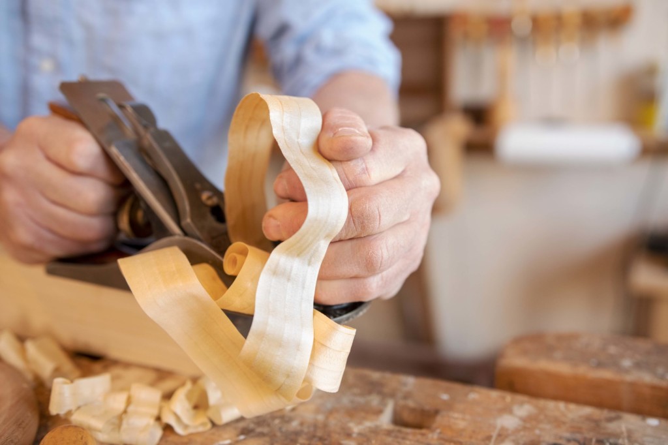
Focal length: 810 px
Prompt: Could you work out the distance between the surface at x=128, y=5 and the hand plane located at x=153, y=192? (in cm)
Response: 21.5

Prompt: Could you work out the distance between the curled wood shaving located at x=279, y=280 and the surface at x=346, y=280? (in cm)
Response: 3.9

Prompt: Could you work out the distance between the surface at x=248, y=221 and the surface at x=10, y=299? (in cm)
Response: 18.3

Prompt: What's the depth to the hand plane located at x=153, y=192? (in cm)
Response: 45.9

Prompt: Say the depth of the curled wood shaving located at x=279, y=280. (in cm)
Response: 39.1

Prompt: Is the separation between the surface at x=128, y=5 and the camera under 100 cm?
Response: yes

